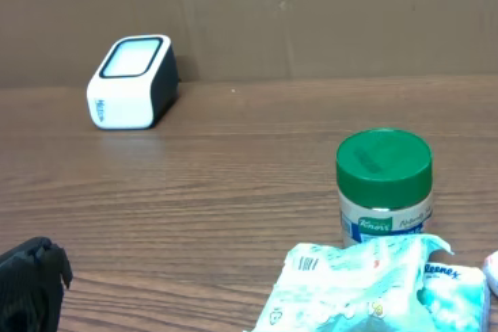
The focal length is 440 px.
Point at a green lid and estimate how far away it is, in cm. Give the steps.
Pixel: (384, 156)
Edges: (337, 168), (430, 168)
Span in the image = 430 - 337 = 93 px
True span ≈ 6.0 cm
Depth = focal length * true span / span in the image = 440 * 6.0 / 93 = 28.4 cm
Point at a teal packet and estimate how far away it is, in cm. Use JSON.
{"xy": [453, 294], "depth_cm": 25.8}
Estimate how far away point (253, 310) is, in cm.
29.9
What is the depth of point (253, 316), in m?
0.295
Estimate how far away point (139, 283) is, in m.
0.333
